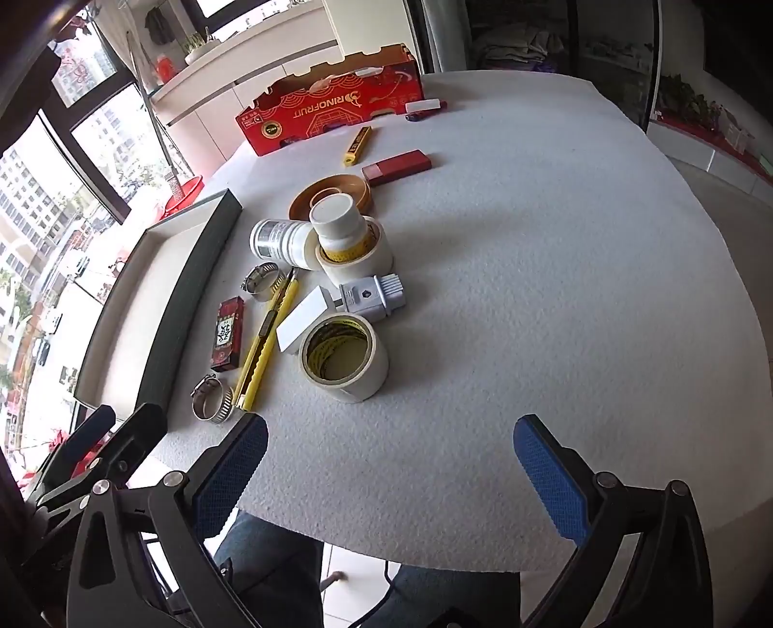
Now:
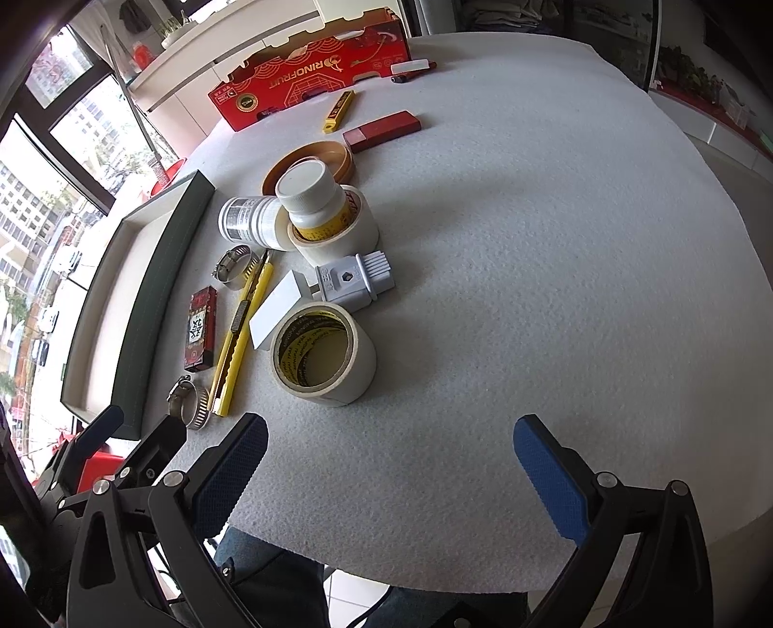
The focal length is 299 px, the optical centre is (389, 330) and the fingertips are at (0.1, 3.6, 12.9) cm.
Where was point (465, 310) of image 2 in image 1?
[465, 325]
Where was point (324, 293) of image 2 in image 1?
[347, 306]
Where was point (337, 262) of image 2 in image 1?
[358, 281]
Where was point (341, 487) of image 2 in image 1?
[353, 472]
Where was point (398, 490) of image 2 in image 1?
[404, 474]
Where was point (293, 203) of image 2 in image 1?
[325, 229]
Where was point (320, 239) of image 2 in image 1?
[344, 261]
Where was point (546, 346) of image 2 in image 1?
[532, 356]
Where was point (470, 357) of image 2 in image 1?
[468, 363]
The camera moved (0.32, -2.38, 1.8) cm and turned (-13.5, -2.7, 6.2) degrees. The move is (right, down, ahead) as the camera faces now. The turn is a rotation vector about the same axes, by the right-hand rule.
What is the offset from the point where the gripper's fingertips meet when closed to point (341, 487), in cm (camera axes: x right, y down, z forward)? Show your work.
In image 1: (353, 472)
Lens distortion: too large to triangulate
Depth by eye: about 14.2 cm
Right of the camera: about -2.6 cm
Down from the camera: about 8.4 cm
Offset = (right, down, depth) - fingertips = (-2.6, 8.4, 14.2) - (0.1, 3.6, 12.9) = (-2.7, 4.8, 1.3) cm
Is that point where the fingertips would close? no
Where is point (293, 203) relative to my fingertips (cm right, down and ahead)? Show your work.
In image 1: (325, 229)
Lens distortion: too large to triangulate
Depth by eye: about 14.1 cm
Right of the camera: about -5.0 cm
Down from the camera: about -6.7 cm
Offset = (right, down, depth) - fingertips = (-5.0, -6.7, 14.1) - (0.1, 3.6, 12.9) = (-5.1, -10.3, 1.2) cm
Is that point where the fingertips would close? no
